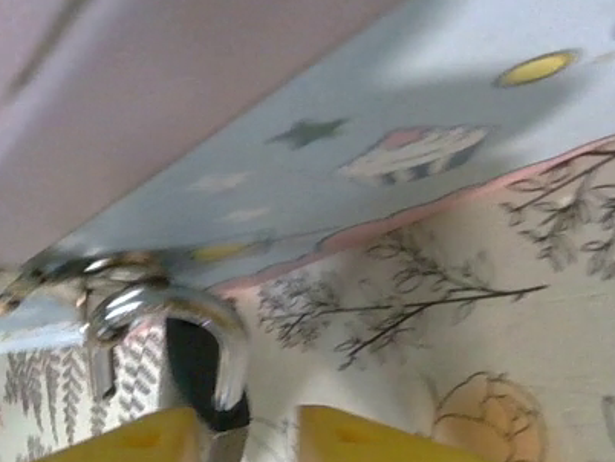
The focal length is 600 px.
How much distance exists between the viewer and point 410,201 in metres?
0.09

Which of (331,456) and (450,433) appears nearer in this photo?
(331,456)

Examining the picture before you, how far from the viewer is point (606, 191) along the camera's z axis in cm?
8.2

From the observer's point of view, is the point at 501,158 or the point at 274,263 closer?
the point at 501,158

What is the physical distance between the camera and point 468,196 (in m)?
0.10

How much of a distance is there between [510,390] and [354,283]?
0.105ft

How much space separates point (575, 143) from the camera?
0.266 ft

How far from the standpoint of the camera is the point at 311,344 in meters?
0.12

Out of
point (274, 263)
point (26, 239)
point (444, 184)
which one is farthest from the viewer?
point (274, 263)

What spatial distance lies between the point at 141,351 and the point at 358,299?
0.255 ft

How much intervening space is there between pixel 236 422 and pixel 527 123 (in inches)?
2.84

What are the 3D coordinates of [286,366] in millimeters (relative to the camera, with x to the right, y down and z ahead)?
(-4, 27, 123)

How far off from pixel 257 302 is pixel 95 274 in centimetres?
5.1

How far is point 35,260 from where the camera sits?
0.07m

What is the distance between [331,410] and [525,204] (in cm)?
4.1

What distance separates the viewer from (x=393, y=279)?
0.345ft

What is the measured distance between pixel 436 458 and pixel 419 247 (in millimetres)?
36

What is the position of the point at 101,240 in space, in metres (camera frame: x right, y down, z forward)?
(-0.026, 0.001, 0.072)

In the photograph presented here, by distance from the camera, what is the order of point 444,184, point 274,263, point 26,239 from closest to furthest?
point 26,239
point 444,184
point 274,263

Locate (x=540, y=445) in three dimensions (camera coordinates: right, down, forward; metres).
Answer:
(0.032, 0.030, 0.088)

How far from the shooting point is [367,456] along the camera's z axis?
76 millimetres

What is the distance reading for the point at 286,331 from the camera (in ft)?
0.40

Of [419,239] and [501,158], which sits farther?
[419,239]
